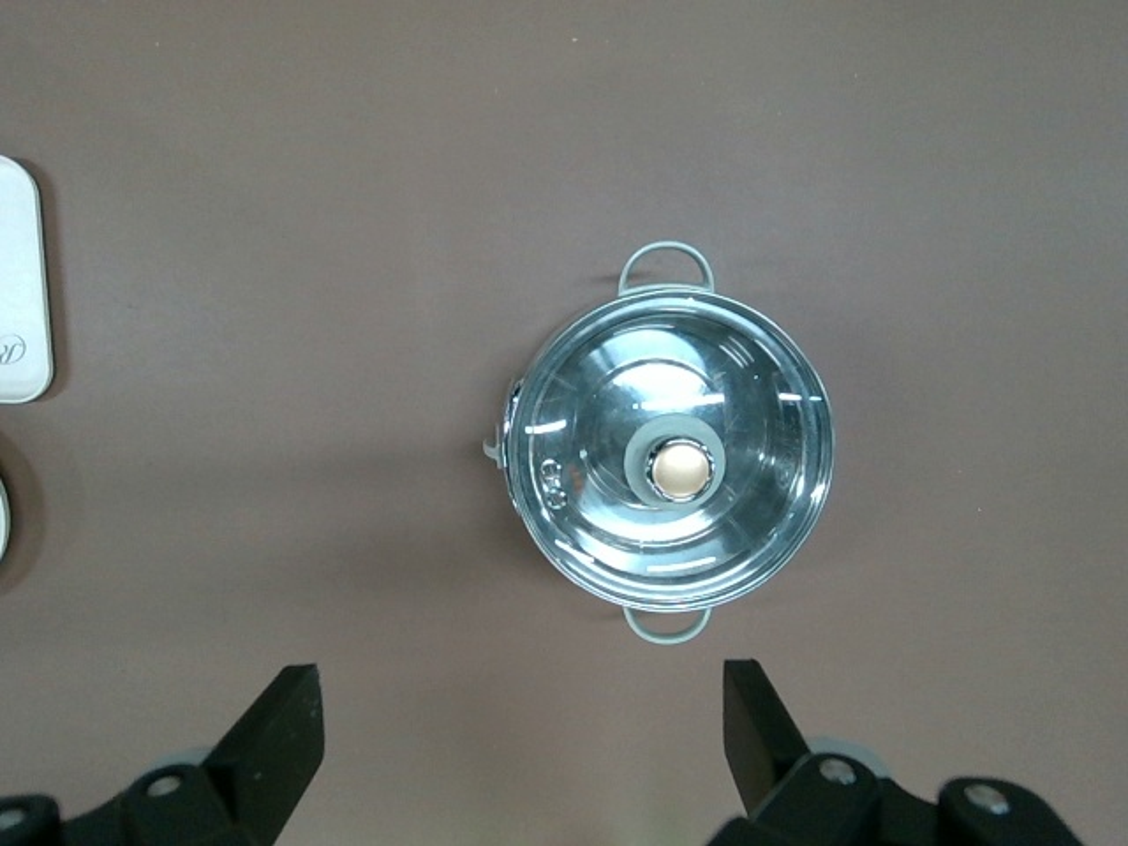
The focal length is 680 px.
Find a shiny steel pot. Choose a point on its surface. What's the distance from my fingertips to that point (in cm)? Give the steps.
Where the fingertips would meet: pixel (523, 674), depth ≈ 16.4 cm
Shiny steel pot: pixel (663, 448), depth ≈ 45.6 cm
Ahead = object depth − fingertip depth = 45.6 − 16.4 = 29.2 cm
Right of the fingertips ≈ 7.4 cm
Down from the fingertips ≈ -4.5 cm
Straight-line distance = √(ahead² + right² + down²) = √(29.2² + 7.4² + (-4.5)²) = 30.5 cm
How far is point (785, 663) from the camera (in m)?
0.66
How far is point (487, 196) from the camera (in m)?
0.61
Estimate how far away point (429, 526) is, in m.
0.65
